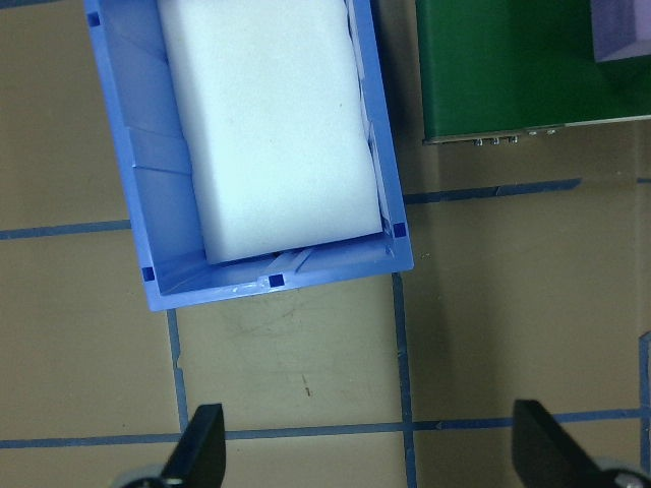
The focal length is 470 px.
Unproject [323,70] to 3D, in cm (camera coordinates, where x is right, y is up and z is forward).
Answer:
(-0.5, 15.7, 42.3)

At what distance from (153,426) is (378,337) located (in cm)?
27.0

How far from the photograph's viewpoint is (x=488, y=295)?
471mm

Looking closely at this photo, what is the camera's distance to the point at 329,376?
495 millimetres

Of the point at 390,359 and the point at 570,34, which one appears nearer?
the point at 570,34

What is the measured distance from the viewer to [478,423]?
0.488 m

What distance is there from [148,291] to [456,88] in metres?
0.291

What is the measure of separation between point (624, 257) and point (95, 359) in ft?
1.828

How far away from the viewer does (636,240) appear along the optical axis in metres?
0.452

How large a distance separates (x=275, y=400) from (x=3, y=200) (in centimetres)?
36.1

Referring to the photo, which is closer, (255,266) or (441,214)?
(255,266)

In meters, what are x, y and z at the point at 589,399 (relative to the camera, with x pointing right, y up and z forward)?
(0.263, -0.156, 0.475)

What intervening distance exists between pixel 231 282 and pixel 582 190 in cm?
34.0

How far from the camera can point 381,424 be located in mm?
497

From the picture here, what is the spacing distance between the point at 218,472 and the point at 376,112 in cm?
25.7

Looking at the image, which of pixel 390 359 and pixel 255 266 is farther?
pixel 390 359

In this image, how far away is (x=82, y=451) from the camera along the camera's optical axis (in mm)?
530

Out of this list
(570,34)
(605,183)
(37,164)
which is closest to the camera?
(570,34)

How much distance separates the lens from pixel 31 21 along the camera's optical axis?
477 millimetres

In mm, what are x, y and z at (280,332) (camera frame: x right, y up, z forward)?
(-52, -93, 494)

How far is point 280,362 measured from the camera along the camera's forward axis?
498mm

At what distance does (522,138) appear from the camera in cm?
45.0

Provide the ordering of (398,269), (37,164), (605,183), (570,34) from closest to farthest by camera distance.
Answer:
(398,269) → (570,34) → (605,183) → (37,164)
